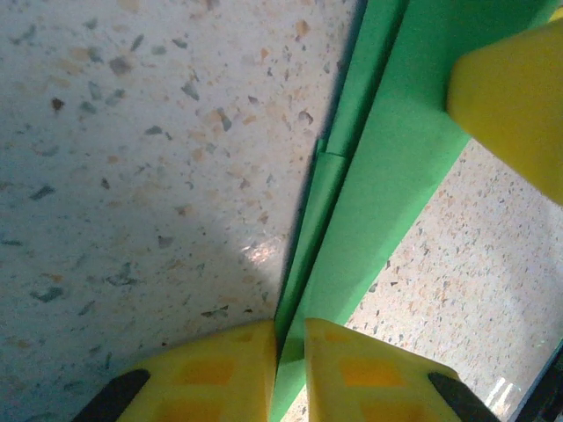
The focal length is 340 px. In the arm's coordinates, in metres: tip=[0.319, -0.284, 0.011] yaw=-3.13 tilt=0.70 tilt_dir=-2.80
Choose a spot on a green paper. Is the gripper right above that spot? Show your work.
Green paper: pixel (409, 145)
Spot straight below the gripper: (286, 336)
Gap right in the picture ~ 0.030 m
Gap up in the picture ~ 0.051 m
Picture right, in the arm's axes = (cos(yaw), sin(yaw)) = (cos(-3.13), sin(-3.13)) = (-1.000, -0.012)
Picture up, in the arm's axes = (-sin(yaw), cos(yaw)) = (0.012, -1.000)
Move = gap right * picture right + gap up * picture up = 0.030 * (-1.000, -0.012) + 0.051 * (0.012, -1.000) = (-0.029, -0.051) m
Target = tip + move = (0.319, -0.284) + (-0.029, -0.051) = (0.290, -0.335) m
Distance to move = sqrt((-0.029)**2 + (-0.051)**2) = 0.059 m
Lined up (within 0.02 m)? 0.059 >= 0.02, so no
